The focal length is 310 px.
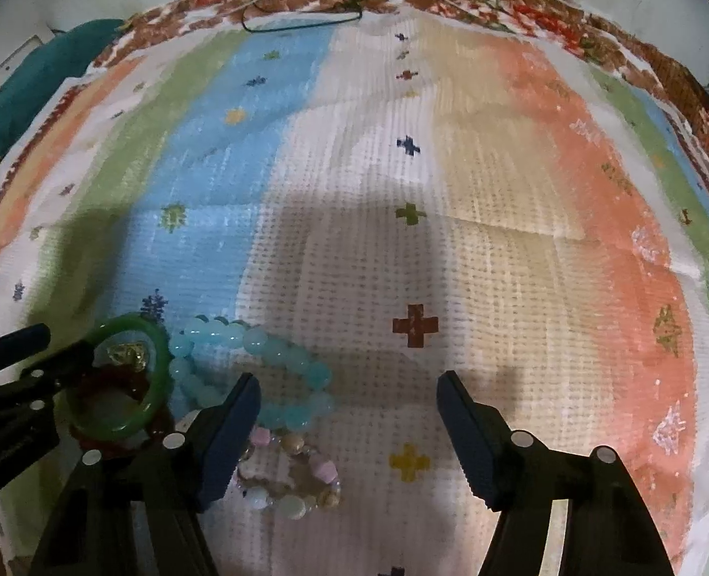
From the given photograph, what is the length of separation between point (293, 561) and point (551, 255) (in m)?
0.20

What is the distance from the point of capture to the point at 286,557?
0.09 m

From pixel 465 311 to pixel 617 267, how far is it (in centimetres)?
12.0

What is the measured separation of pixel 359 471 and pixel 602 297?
0.16 meters

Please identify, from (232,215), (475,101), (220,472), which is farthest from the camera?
(475,101)

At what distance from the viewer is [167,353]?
13.1 cm

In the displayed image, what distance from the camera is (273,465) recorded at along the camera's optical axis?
0.360 ft

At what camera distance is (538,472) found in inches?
2.20

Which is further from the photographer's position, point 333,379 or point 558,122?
point 558,122

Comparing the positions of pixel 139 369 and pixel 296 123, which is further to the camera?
pixel 296 123

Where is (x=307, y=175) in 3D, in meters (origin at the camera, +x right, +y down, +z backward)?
(-0.027, -0.066, -0.172)

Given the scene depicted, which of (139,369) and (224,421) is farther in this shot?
(139,369)

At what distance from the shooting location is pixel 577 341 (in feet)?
0.42

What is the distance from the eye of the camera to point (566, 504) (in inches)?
3.70

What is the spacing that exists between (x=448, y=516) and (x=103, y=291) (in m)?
0.22

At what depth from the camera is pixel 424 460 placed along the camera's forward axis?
0.356ft

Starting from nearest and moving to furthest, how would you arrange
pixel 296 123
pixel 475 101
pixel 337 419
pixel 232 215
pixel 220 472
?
pixel 220 472
pixel 337 419
pixel 232 215
pixel 296 123
pixel 475 101

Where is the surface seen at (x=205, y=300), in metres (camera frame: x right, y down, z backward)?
(-0.074, 0.005, -0.143)

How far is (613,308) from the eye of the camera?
13.5cm

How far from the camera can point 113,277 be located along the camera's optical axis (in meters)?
0.15

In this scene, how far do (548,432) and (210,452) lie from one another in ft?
0.45

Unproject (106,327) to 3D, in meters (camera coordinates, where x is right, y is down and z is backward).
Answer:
(-0.144, 0.021, -0.138)

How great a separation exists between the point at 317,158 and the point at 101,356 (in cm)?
17.5
